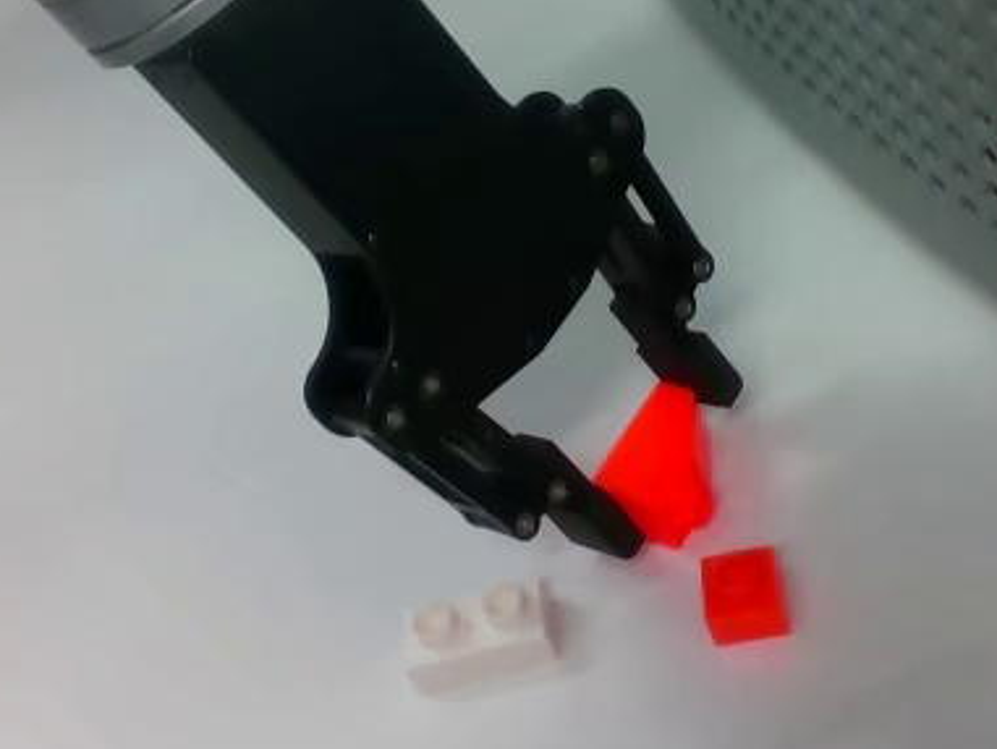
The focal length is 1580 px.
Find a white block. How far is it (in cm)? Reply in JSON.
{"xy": [467, 642], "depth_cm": 33.5}
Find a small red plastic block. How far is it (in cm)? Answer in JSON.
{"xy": [747, 608], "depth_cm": 31.6}
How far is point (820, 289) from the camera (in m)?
0.388
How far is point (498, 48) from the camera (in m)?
0.514
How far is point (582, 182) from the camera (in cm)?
29.2
